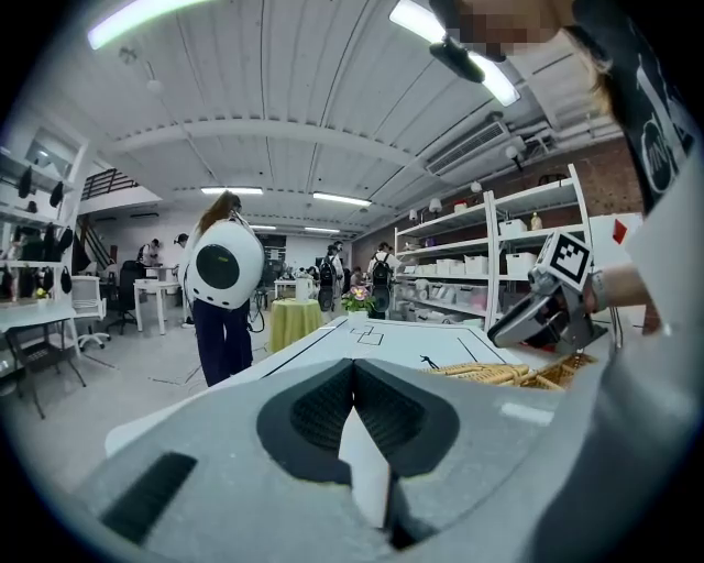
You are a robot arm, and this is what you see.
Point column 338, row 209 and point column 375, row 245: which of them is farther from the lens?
point column 375, row 245
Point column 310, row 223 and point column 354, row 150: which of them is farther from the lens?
point column 310, row 223
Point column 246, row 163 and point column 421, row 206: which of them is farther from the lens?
point column 421, row 206
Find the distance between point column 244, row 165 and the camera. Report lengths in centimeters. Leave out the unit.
239
